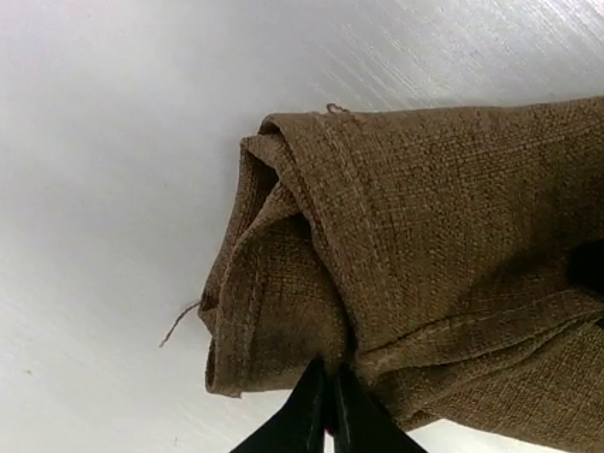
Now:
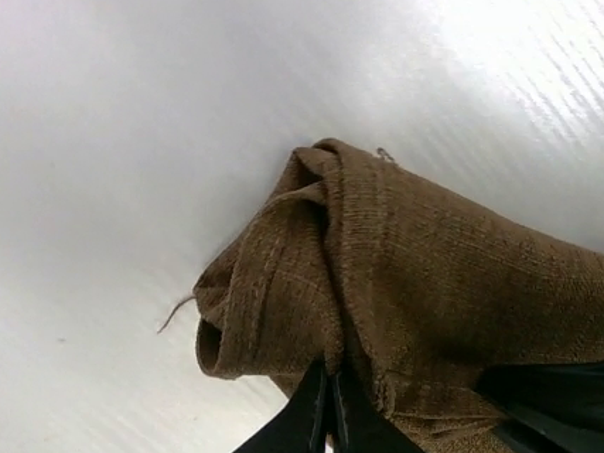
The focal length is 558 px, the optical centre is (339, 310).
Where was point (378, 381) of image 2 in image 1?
moved
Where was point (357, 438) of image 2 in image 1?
on the gripper
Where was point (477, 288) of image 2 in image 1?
moved
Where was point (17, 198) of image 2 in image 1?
out of view
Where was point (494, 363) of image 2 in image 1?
moved
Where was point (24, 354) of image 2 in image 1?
out of view
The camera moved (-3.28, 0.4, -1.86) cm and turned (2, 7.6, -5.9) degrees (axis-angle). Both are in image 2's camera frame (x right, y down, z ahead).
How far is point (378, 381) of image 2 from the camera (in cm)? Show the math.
Match in image 1: it moved, so can't triangulate
Estimated depth: about 14.2 cm
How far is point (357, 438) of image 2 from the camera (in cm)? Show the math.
Match in image 1: it moves with the camera, so can't triangulate
Estimated depth: about 9.6 cm
